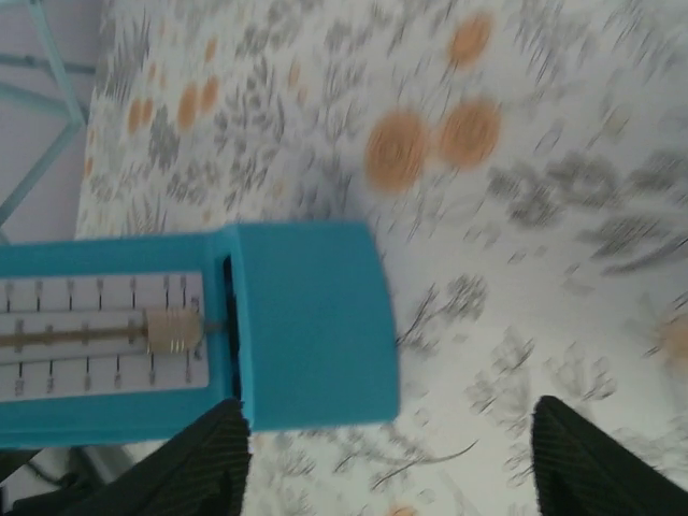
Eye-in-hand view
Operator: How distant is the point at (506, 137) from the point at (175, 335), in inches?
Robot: around 6 inches
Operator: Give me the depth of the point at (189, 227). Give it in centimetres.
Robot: around 38 centimetres
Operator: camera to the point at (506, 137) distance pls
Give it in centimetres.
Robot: around 17 centimetres
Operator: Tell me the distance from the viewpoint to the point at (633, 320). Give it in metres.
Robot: around 0.13 metres
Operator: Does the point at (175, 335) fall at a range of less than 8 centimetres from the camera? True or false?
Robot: false
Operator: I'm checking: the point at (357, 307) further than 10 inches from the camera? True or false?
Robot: false
